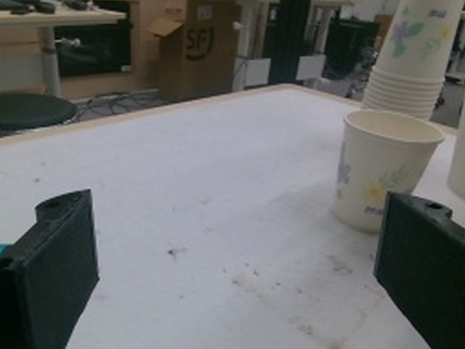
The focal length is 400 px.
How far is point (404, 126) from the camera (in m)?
0.319
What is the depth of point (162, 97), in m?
2.830
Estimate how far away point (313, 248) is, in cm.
29.0
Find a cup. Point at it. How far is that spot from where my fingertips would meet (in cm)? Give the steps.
Where the fingertips would meet: at (235, 236), depth ~ 11.4 cm
Cup: at (393, 140), depth ~ 26.7 cm
Forward = object depth - fingertip depth = 26.7 - 11.4 = 15.3 cm
Right of the fingertips ~ 12.1 cm
Down from the fingertips ~ -5.5 cm
Straight-line distance = sqrt(forward**2 + right**2 + down**2) = sqrt(15.3**2 + 12.1**2 + (-5.5)**2) = 20.3 cm
